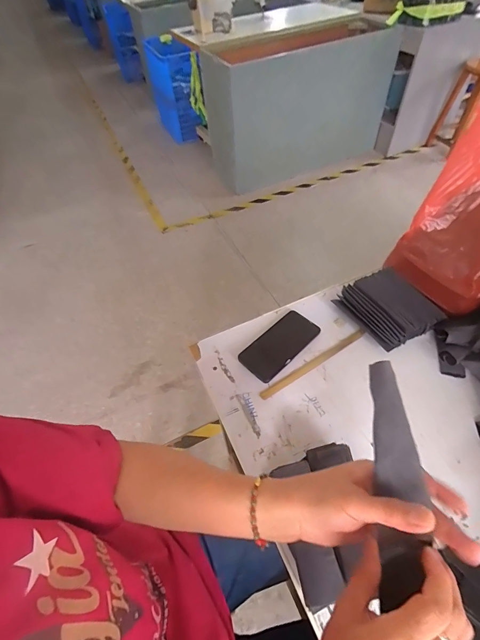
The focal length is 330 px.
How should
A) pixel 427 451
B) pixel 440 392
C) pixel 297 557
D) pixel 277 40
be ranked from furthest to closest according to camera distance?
1. pixel 277 40
2. pixel 440 392
3. pixel 427 451
4. pixel 297 557

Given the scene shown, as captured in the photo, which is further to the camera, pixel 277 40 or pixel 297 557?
pixel 277 40

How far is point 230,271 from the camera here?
1.819 metres

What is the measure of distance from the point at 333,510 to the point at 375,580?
0.189 ft

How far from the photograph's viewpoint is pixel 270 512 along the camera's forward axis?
308mm

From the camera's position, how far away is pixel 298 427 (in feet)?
1.792

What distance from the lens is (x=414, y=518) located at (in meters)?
0.255

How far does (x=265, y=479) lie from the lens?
12.95 inches

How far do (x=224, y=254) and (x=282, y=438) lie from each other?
1.522m

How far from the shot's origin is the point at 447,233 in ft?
1.947

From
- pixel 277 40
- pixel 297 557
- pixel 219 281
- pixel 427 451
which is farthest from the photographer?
pixel 277 40

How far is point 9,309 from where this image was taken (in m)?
1.851

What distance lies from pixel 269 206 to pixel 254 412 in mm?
1938

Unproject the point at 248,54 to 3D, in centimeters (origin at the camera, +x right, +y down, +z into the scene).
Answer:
(5.7, -171.1, 209.4)

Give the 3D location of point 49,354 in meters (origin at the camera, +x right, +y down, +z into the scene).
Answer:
(-0.965, 0.177, 1.647)

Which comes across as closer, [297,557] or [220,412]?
[297,557]

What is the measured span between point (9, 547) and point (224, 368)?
43.2cm

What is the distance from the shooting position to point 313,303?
0.700 meters

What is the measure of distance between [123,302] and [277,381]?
1.496 metres

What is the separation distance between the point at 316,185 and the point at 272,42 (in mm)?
937

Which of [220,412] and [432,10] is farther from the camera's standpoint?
[432,10]

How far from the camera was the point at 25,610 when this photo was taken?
0.655 feet

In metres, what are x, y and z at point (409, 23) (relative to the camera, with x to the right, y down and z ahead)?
(1.054, -1.841, 2.018)
